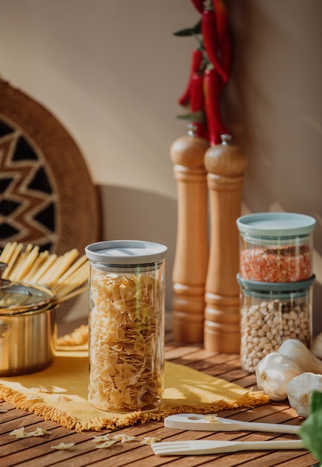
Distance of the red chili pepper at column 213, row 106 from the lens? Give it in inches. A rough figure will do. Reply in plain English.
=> The red chili pepper at column 213, row 106 has a depth from the camera of 72in.
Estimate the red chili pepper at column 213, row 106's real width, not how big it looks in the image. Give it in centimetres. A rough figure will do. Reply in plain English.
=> A gripper closing on the red chili pepper at column 213, row 106 needs an opening of about 2cm.
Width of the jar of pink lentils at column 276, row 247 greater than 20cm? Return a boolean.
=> False
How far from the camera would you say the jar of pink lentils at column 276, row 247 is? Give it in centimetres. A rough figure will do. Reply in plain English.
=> In this image, the depth of the jar of pink lentils at column 276, row 247 is roughly 167cm.
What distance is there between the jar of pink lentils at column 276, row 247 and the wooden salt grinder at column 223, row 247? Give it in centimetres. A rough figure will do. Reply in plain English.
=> The segment joining the jar of pink lentils at column 276, row 247 and the wooden salt grinder at column 223, row 247 has a length of 13cm.
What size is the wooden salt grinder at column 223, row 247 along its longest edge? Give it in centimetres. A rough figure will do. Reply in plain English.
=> Lengthwise, the wooden salt grinder at column 223, row 247 comes in at around 31cm.
